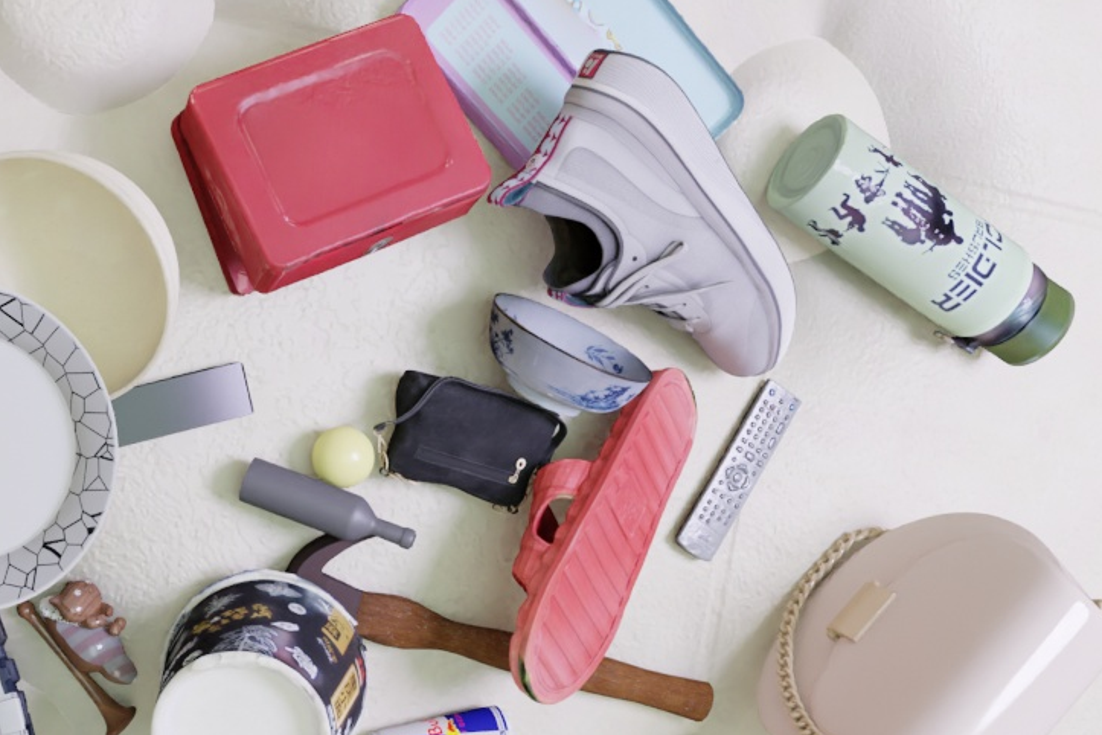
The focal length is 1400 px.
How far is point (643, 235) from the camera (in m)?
0.84
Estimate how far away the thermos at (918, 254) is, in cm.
97.9
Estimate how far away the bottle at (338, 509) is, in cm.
88.1
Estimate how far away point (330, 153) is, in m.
0.79
